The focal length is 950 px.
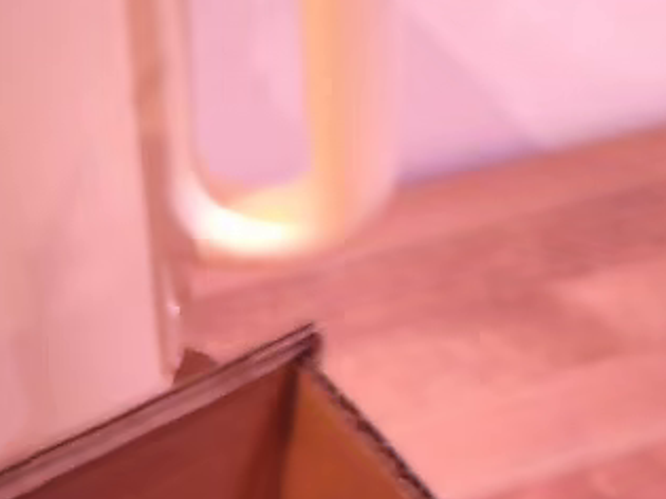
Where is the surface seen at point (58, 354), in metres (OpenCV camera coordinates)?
(-0.085, 0.032, 0.288)

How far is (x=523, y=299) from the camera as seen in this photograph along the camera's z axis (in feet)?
1.519

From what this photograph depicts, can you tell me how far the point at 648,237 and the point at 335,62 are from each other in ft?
0.957

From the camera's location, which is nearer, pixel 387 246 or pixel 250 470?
pixel 250 470

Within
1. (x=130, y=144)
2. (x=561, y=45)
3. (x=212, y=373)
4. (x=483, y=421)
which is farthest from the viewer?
(x=561, y=45)

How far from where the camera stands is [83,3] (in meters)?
0.230

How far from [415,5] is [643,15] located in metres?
0.133

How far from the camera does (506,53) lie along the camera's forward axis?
1.603ft

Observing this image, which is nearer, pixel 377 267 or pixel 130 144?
pixel 130 144

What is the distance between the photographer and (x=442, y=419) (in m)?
0.407

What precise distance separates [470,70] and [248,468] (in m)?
0.304

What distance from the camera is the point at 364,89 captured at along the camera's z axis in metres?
0.265

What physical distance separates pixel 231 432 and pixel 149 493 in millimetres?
24

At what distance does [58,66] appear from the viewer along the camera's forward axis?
233 millimetres

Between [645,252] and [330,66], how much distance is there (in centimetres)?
28.4

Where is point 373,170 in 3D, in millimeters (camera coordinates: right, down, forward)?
(11, -23, 286)

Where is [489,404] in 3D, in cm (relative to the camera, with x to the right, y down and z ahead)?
(6.7, 6.7, 41.6)

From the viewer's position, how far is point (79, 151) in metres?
0.252

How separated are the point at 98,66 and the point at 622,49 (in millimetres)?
348

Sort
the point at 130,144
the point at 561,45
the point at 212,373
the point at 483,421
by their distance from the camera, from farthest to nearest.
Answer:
the point at 561,45, the point at 483,421, the point at 130,144, the point at 212,373

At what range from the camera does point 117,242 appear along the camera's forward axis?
0.284 meters

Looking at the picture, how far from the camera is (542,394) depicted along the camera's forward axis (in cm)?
42.3
